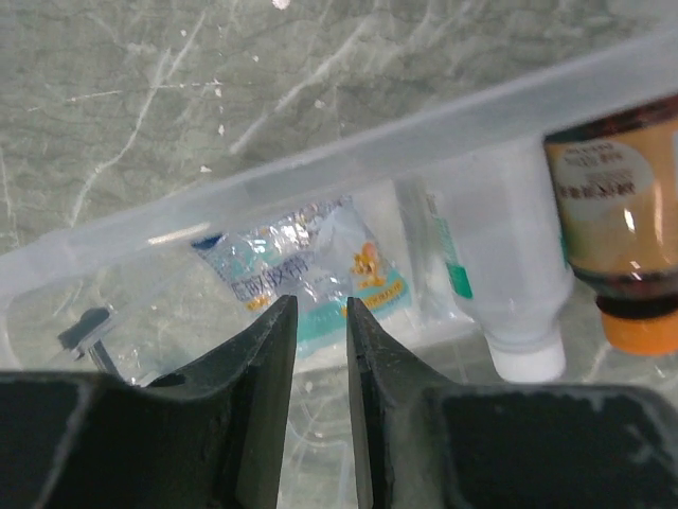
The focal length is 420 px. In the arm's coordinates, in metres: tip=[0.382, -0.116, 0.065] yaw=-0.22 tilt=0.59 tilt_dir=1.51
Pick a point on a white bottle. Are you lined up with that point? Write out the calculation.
White bottle: at (491, 196)
Spot straight below the gripper: (346, 291)
Gap right in the picture ≈ 0.050 m
Gap up in the picture ≈ 0.040 m
Picture right, in the arm's axes = (cos(yaw), sin(yaw)) = (cos(-0.22), sin(-0.22)) = (0.976, -0.218)
Picture up, in the arm's axes = (-sin(yaw), cos(yaw)) = (0.218, 0.976)
Move = gap right * picture right + gap up * picture up = 0.050 * (0.976, -0.218) + 0.040 * (0.218, 0.976) = (0.058, 0.028) m
Target = tip + move = (0.382, -0.116) + (0.058, 0.028) = (0.440, -0.088) m
Distance to move = sqrt(0.058^2 + 0.028^2) = 0.064 m
Lined up (within 0.02 m)? 0.064 >= 0.02, so no
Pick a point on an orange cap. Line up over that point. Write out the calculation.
Orange cap: at (650, 336)
Spot straight below the gripper: (346, 291)
Gap right in the picture ≈ 0.117 m
Gap up in the picture ≈ -0.013 m
Picture right, in the arm's axes = (cos(yaw), sin(yaw)) = (cos(-0.22), sin(-0.22)) = (0.976, -0.218)
Picture up, in the arm's axes = (-sin(yaw), cos(yaw)) = (0.218, 0.976)
Move = gap right * picture right + gap up * picture up = 0.117 * (0.976, -0.218) + (-0.013) * (0.218, 0.976) = (0.111, -0.038) m
Target = tip + move = (0.382, -0.116) + (0.111, -0.038) = (0.493, -0.154) m
Distance to move = sqrt(0.111^2 + (-0.038)^2) = 0.117 m
Lined up to begin with (within 0.02 m)? 0.117 >= 0.02, so no
